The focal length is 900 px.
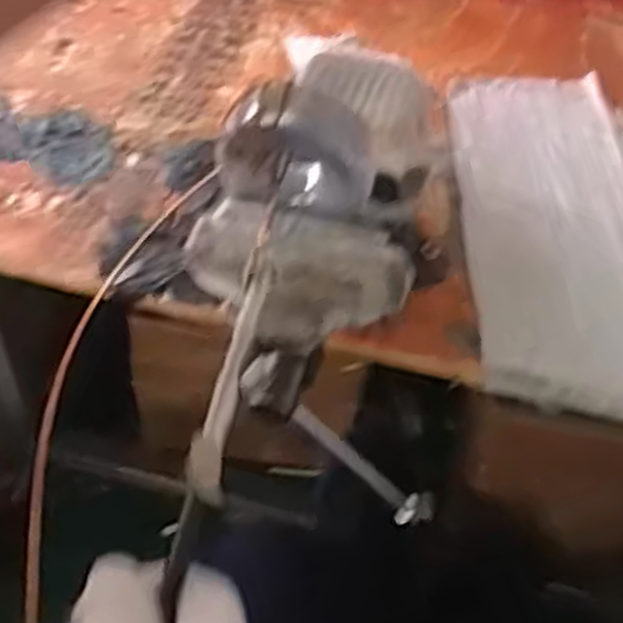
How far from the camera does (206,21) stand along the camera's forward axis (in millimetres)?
734

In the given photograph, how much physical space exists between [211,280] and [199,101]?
26.6 centimetres

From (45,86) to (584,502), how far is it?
2.493ft

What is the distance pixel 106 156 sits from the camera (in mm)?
633

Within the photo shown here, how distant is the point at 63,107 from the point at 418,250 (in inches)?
11.50

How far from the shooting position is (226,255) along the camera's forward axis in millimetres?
435

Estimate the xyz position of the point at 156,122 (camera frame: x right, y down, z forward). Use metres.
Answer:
(-0.116, -0.141, 0.659)

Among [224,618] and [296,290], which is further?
[296,290]

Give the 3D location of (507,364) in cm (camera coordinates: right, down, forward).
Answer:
(11.6, 3.0, 54.7)

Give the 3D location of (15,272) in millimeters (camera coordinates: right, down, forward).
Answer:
(-194, -26, 582)

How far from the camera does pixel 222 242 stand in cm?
43.5

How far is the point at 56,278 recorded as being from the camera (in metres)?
0.57

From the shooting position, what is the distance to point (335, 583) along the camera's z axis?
109.4 cm

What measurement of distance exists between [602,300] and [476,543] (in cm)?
61.1

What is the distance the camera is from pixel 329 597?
1087mm

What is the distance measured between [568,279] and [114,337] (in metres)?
0.72

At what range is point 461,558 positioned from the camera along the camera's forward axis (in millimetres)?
1110

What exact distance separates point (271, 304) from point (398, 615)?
74.1 cm

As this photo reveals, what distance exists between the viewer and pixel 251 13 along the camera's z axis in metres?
0.76
